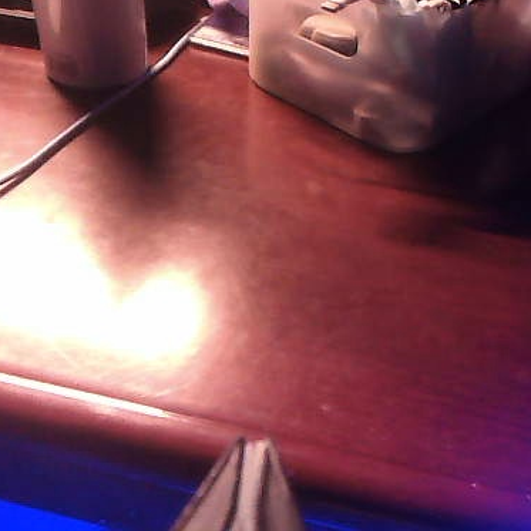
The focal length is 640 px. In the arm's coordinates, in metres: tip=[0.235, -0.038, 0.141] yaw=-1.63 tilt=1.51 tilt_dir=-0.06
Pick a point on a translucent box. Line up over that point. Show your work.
Translucent box: pixel (397, 61)
Going straight down, the gripper lands: below the image
Offset right in the image ≈ 0.050 m
Offset up in the image ≈ 0.273 m
Image right, in the arm's axes = (cos(yaw), sin(yaw)) = (cos(-1.63), sin(-1.63)) = (-0.059, -0.998)
Image up, in the arm's axes = (-sin(yaw), cos(yaw)) = (0.998, -0.059)
Move = offset right × image right + offset up × image up = 0.050 × (-0.059, -0.998) + 0.273 × (0.998, -0.059) = (0.270, -0.066) m
New position = tip + move = (0.235, -0.038) + (0.270, -0.066) = (0.505, -0.104) m
Distance to move = √(0.270² + (-0.066)²) = 0.278 m
Lined up before the move (within 0.02 m)? 0.278 ≥ 0.02, so no
